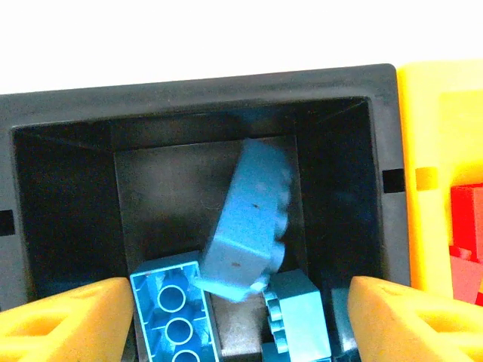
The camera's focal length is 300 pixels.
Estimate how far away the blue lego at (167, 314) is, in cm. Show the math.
True size ≈ 3.2 cm
Endpoints: (140, 321), (209, 305)
Size in the image = √((209 − 140)² + (321 − 305)²) = 71 px
Distance = focal length × true size ÷ size in the image = 300 × 3.2 ÷ 71 = 13.5 cm
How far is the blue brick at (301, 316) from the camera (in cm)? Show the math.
True size ≈ 2.6 cm
Endpoints: (268, 322), (323, 313)
Size in the image = √((323 − 268)² + (322 − 313)²) = 56 px
Distance = focal length × true size ÷ size in the image = 300 × 2.6 ÷ 56 = 13.9 cm
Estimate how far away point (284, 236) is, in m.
0.162
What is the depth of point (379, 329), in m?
0.075
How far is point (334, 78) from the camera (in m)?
0.084
